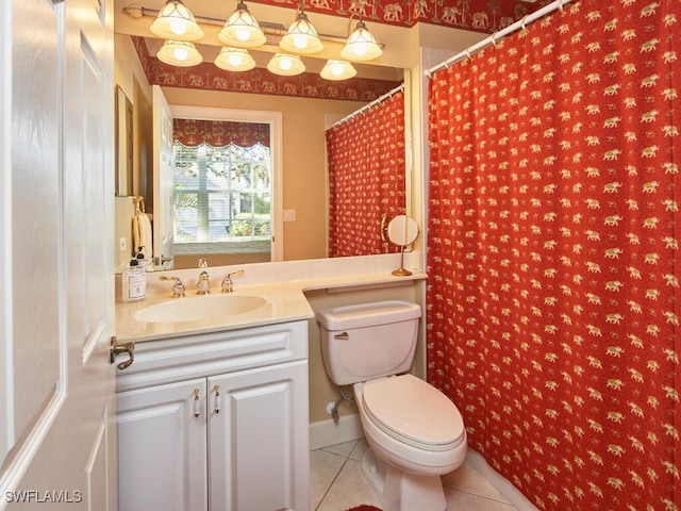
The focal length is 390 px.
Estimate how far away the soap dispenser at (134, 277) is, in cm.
153.5
